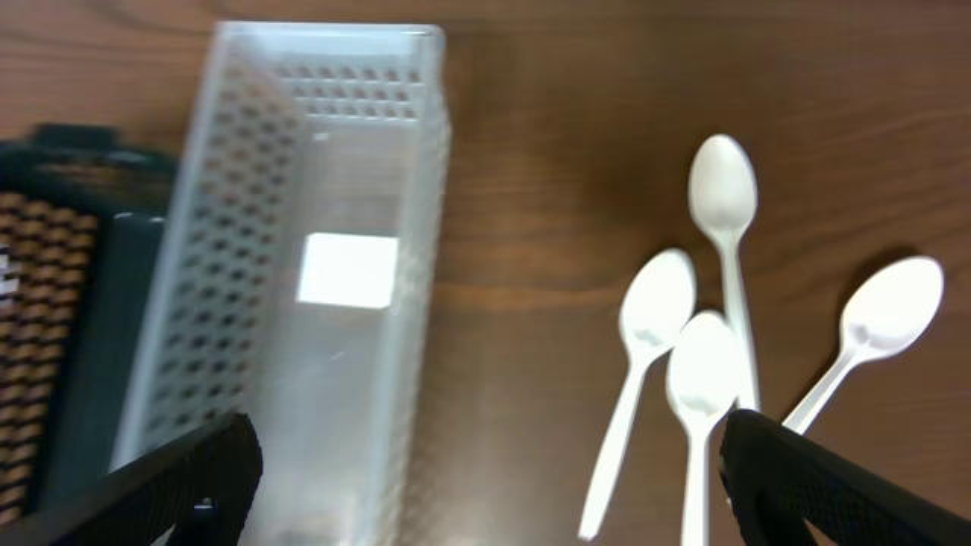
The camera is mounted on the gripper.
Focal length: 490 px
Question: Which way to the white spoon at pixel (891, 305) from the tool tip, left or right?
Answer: Right

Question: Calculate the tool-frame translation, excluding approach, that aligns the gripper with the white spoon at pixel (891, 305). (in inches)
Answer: 8.9 in right, 2.3 in down

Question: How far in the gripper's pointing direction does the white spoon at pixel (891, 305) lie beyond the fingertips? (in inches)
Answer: ~6.6 in

